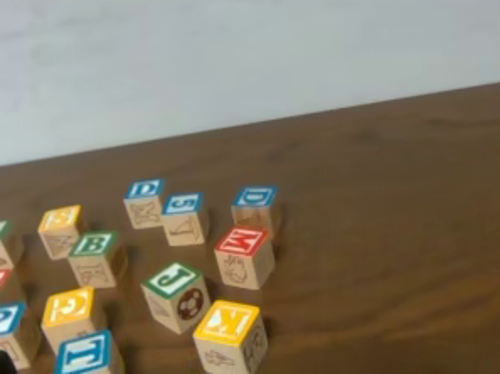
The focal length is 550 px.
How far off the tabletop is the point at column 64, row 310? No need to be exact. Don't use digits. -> twenty-nine millimetres
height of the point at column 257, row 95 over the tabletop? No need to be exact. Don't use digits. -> thirty-one millimetres
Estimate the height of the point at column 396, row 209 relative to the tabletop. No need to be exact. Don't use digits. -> zero millimetres
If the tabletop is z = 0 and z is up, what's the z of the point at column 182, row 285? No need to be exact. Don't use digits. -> thirty millimetres
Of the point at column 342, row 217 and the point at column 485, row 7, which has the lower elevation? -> the point at column 342, row 217
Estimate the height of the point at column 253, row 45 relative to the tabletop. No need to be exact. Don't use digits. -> eighty-seven millimetres
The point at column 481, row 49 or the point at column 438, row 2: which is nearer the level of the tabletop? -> the point at column 481, row 49
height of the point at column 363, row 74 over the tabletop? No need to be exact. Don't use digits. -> thirty-five millimetres
